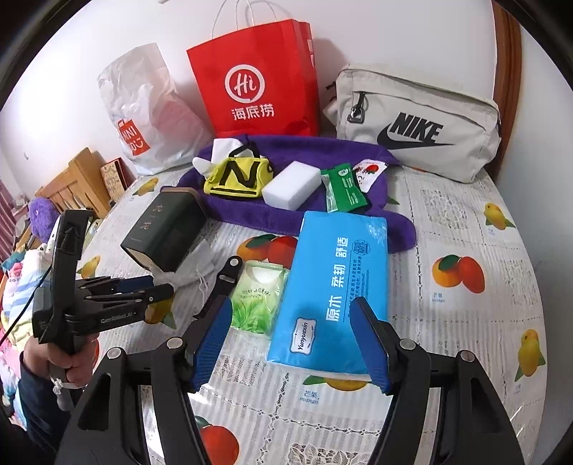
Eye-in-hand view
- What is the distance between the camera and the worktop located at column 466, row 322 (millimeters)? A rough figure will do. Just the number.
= 174
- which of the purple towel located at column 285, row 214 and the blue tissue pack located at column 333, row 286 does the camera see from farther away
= purple towel
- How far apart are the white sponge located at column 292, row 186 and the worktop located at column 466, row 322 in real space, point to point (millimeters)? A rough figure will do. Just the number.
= 281
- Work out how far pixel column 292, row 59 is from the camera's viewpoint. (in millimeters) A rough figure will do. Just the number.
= 280
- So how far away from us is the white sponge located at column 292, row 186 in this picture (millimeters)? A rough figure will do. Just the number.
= 296
